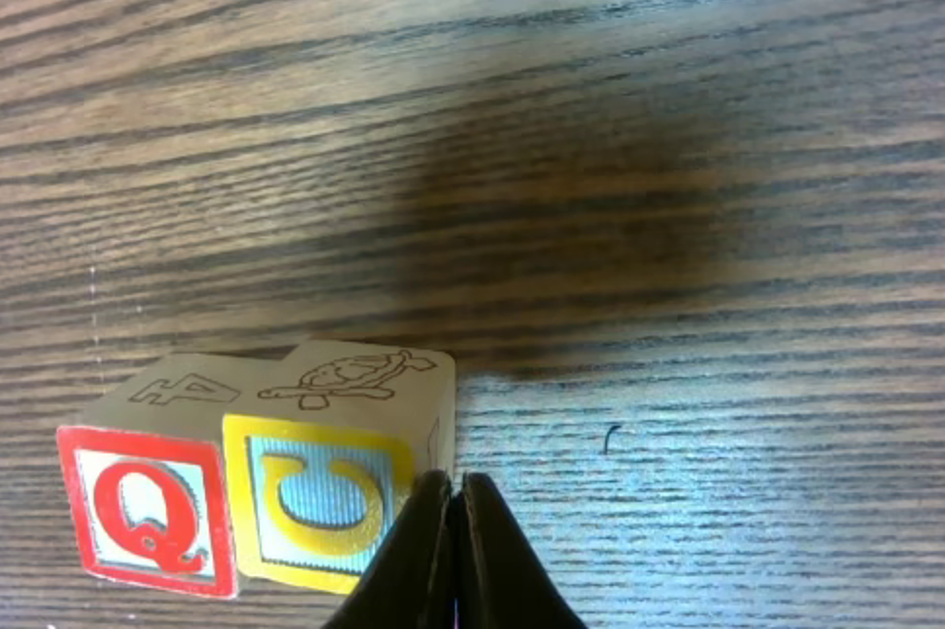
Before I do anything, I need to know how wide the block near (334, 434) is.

29 mm.

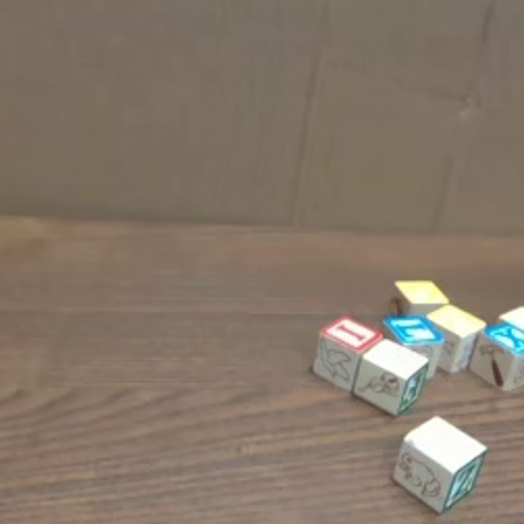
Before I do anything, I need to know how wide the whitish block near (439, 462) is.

43 mm.

